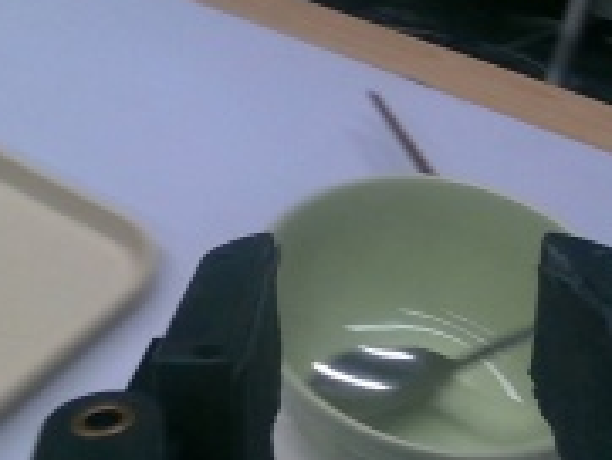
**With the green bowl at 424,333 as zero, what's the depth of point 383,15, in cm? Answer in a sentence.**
The additional distance from the camera to point 383,15, beyond the green bowl at 424,333, is 172.6 cm.

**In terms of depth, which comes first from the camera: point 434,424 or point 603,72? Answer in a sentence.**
For point 434,424 versus point 603,72, closer to the camera is point 434,424.

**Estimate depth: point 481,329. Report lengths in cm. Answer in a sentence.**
The image puts point 481,329 at a depth of 27.5 cm.

